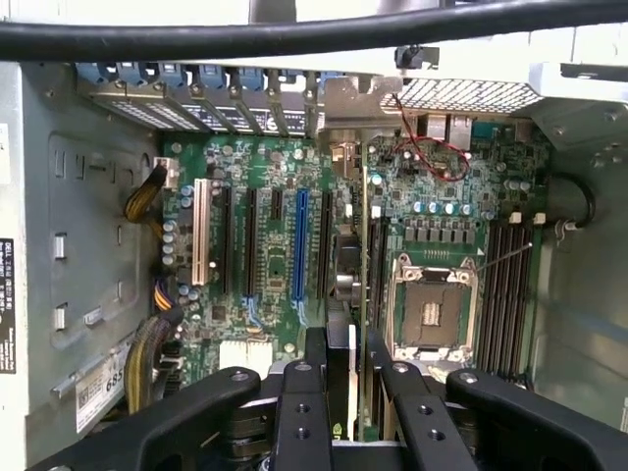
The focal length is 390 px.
What depth does the camera see the spot at (591, 153) at, in millimetres? No need to be exact. Write numbers in words.
=> Two hundred sixty-four millimetres.
What's the distance from my viewpoint to the spot at (409, 223), in millimetres? No need to be exact. Write numbers in words.
=> Three hundred twenty-five millimetres.
How far apart are the spot at (603, 394) and the spot at (591, 153) in real space, point to point, in millimetres? No need to be exact. Write numbers in words.
=> One hundred sixty-four millimetres.
How far do you reckon the spot at (64, 351) is from the spot at (409, 223), in millimetres? No need to be exact. Write numbers in words.
=> Two hundred fifty-eight millimetres.
does the spot at (603, 394) sit further than 100 millimetres away from the lens
Reply YES or NO.
=> YES.
How far does the camera sit from the spot at (291, 298), in millimetres? No need to be exact. Write numbers in words.
=> Three hundred twenty-six millimetres.
